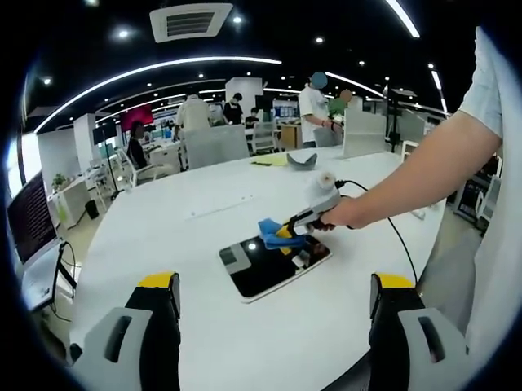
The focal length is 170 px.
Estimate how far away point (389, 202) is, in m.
0.24
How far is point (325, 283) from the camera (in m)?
0.31
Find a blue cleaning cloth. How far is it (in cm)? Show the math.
Position in the image: (269, 227)
Edge pixels: (259, 229), (296, 247)
Size in pixels = √((296 - 259)² + (247 - 229)²) = 41 px
Physical size ≈ 10.7 cm
Distance = focal length · physical size / size in pixels = 170 · 10.7 / 41 = 44.4 cm
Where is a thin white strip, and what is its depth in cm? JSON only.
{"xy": [241, 59], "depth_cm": 322.8}
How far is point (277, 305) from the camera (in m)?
0.28
